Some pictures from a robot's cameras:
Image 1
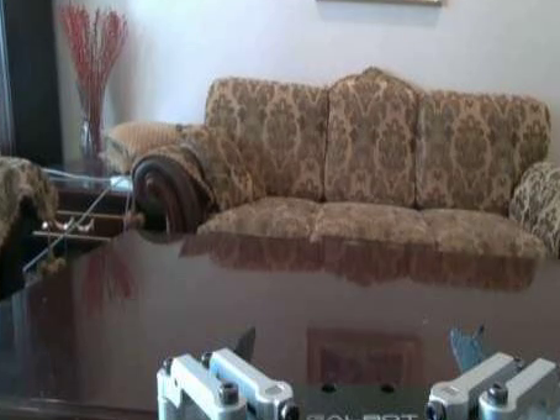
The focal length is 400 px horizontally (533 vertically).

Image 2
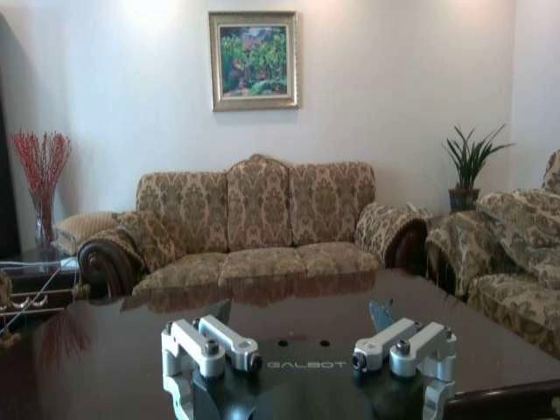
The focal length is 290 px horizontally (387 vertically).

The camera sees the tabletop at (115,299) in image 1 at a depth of 1.0 m.
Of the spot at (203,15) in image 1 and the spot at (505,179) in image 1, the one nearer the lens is the spot at (505,179) in image 1.
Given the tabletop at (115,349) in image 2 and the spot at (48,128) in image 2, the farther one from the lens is the spot at (48,128) in image 2.
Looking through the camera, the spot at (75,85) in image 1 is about 3.0 m away.
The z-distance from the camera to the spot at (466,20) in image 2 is 2.8 m.
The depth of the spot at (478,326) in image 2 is 1.0 m.
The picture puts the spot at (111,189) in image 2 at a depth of 2.7 m.
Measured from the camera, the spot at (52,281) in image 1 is 1.1 m away.
